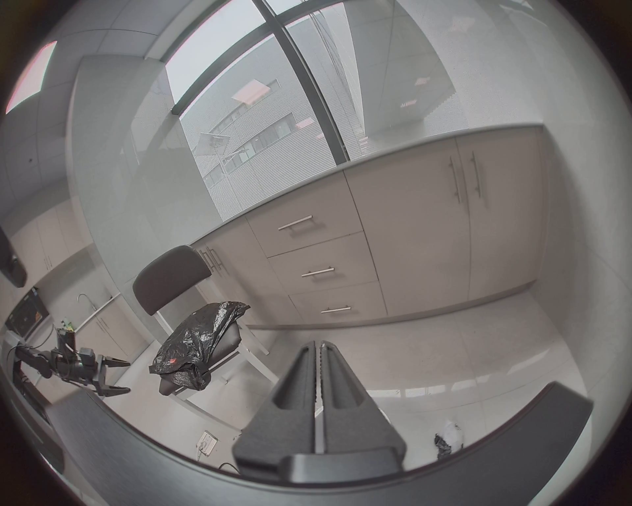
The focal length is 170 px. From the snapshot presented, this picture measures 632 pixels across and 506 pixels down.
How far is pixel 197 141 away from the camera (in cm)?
110.2

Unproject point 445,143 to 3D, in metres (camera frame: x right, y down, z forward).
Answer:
(0.390, -0.329, 0.378)

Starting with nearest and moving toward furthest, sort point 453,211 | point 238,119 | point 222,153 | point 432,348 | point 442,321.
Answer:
point 453,211 < point 432,348 < point 442,321 < point 238,119 < point 222,153

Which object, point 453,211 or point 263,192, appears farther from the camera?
point 263,192

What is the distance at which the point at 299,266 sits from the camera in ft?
2.428

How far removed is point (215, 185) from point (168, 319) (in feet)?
3.640

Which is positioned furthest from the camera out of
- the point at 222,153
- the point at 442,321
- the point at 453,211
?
the point at 222,153

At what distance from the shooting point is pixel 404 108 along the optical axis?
0.689 metres

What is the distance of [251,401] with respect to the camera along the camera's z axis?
0.666m

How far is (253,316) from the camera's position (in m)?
1.052

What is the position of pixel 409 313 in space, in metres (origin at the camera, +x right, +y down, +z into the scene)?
(0.433, 0.278, 0.697)

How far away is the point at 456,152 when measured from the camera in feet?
1.233

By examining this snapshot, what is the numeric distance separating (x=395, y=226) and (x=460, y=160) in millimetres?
303

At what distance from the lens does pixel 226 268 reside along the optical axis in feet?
2.940

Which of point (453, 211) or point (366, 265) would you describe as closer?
point (453, 211)

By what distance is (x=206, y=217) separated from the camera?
1.321 m

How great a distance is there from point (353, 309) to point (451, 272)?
1.499ft

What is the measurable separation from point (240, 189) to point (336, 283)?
1055 mm

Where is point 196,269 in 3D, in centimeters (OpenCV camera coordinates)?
(-56.3, 8.0, 70.4)

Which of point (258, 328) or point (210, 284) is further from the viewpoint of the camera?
point (258, 328)

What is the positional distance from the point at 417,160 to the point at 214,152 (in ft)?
4.660

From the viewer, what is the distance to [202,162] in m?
1.194

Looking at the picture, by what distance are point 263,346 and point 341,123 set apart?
1391 mm
